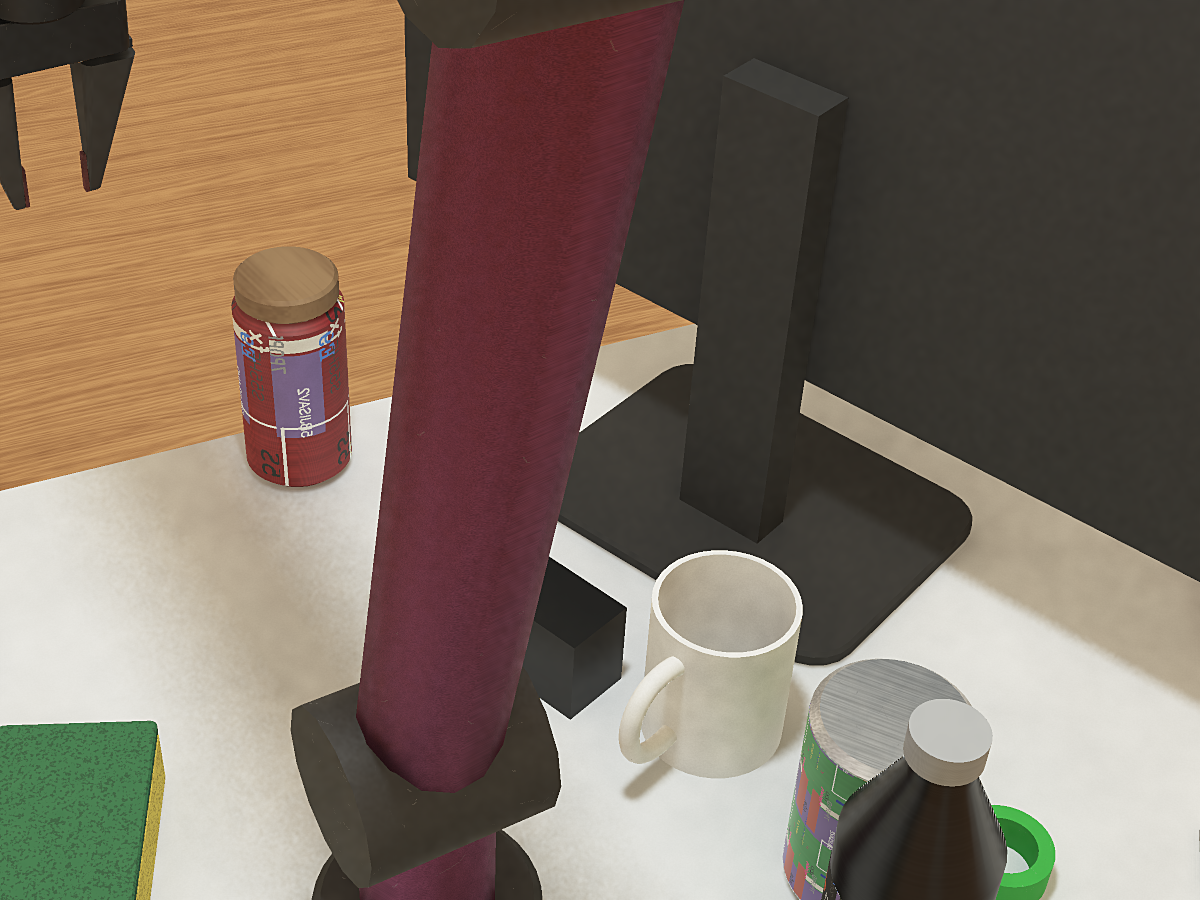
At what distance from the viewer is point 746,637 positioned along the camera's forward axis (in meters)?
0.915

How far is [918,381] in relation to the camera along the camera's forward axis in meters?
0.905

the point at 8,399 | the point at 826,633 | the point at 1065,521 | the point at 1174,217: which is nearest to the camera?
the point at 1174,217

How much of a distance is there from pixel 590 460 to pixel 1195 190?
409 mm

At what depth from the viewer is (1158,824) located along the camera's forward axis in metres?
0.878

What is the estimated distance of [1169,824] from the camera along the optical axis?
34.60 inches

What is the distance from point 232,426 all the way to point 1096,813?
1.379m

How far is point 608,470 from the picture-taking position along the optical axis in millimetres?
1046

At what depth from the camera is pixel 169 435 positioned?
2053 mm

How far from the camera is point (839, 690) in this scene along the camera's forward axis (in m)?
0.787

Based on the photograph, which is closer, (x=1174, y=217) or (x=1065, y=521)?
(x=1174, y=217)

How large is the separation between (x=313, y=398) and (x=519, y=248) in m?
0.551

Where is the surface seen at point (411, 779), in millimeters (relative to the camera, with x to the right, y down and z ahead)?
(-71, 125, 681)

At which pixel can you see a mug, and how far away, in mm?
(708, 688), 846 mm

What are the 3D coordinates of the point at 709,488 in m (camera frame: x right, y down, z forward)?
(0.061, 0.022, 1.008)

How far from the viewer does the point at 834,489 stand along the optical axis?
3.423 feet

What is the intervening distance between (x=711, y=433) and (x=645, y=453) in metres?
0.083

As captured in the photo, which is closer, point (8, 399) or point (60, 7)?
point (60, 7)
